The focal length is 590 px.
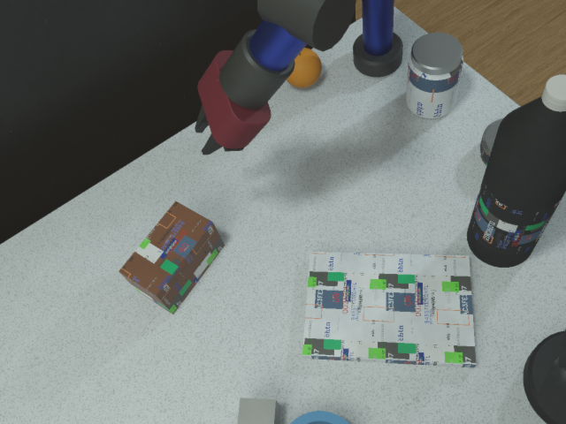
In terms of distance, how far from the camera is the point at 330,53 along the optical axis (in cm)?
100.4

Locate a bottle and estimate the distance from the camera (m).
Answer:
(522,180), 0.601 m

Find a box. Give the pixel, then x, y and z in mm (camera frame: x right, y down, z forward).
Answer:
[173,257], at (-143, 60, 770)

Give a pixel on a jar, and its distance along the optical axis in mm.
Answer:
(433, 75), 828 mm

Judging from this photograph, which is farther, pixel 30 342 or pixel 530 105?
pixel 30 342

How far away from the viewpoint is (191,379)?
0.766m

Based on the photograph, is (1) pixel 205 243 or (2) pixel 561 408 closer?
(2) pixel 561 408

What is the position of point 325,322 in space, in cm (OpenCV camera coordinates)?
(5.5, 14.4, 76.4)

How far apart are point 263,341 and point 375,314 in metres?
0.151

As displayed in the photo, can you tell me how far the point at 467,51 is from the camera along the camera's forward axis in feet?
6.756

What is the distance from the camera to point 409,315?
0.753m

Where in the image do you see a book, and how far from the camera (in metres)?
[390,309], 0.761 metres

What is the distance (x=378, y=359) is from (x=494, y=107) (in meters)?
0.439

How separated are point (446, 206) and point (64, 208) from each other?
0.583 m

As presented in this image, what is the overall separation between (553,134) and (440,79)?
0.297 metres

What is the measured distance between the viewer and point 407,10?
219.3 centimetres

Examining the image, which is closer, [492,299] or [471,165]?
[492,299]

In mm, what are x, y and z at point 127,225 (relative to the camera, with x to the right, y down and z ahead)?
(-236, 21, 893)

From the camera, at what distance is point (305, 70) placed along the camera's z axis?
0.928 m

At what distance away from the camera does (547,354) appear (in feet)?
2.255

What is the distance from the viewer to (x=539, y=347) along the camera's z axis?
0.694 metres
